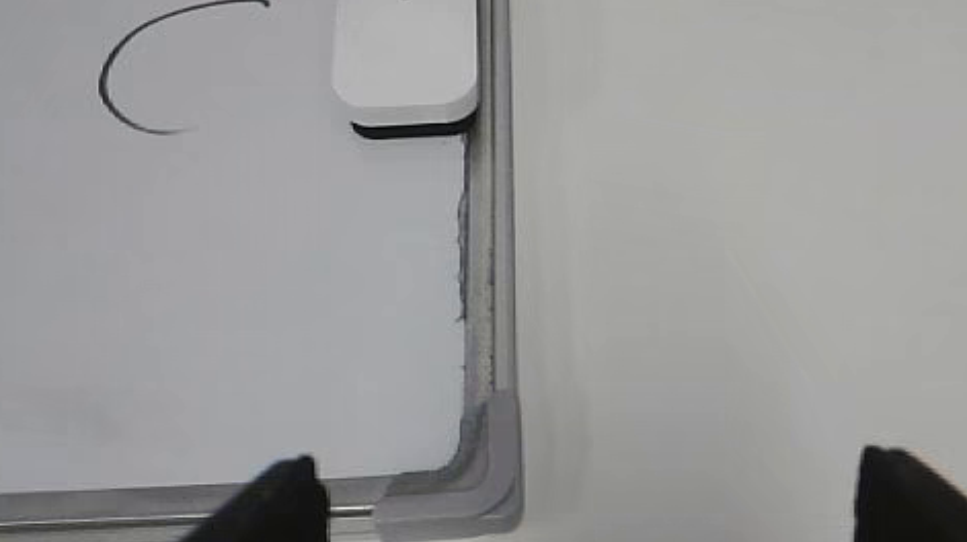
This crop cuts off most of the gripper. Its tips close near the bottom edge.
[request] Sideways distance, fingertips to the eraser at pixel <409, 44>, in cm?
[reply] left 7.0 cm
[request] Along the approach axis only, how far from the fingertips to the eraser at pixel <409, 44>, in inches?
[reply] 13.5 in
